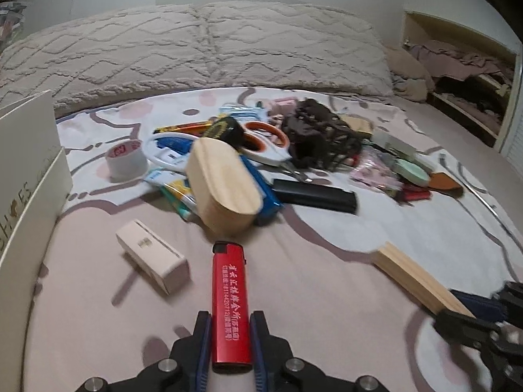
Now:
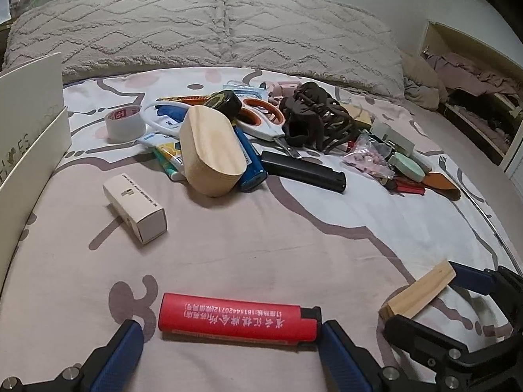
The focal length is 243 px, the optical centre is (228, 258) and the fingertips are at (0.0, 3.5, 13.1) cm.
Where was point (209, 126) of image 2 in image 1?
[219, 162]
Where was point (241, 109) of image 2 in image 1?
[243, 135]
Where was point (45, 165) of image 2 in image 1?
[50, 212]
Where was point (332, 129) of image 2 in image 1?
[336, 145]
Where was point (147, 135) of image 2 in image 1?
[152, 173]
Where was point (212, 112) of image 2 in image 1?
[218, 145]
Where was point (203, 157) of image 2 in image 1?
[219, 199]
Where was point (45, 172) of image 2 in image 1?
[51, 219]
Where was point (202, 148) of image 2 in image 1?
[217, 189]
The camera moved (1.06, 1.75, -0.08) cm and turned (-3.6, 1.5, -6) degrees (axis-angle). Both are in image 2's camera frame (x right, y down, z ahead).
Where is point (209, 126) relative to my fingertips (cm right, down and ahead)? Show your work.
Same point in image 1: (219, 162)
Lens distortion: too large to triangulate
Estimated depth ≈ 16.4 cm
Right of the camera ≈ -1.4 cm
Down from the camera ≈ -9.9 cm
Offset = (right, down, depth) − fingertips = (-1.4, -9.9, 16.4) − (0.0, 3.5, 13.1) = (-1.4, -13.4, 3.3) cm
Between the fingers? no
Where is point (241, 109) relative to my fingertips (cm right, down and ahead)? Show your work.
Same point in image 1: (243, 135)
Lens distortion: too large to triangulate
Estimated depth ≈ 21.6 cm
Right of the camera ≈ 1.3 cm
Down from the camera ≈ -15.3 cm
Offset = (right, down, depth) − fingertips = (1.3, -15.3, 21.6) − (0.0, 3.5, 13.1) = (1.3, -18.8, 8.5) cm
Between the fingers? no
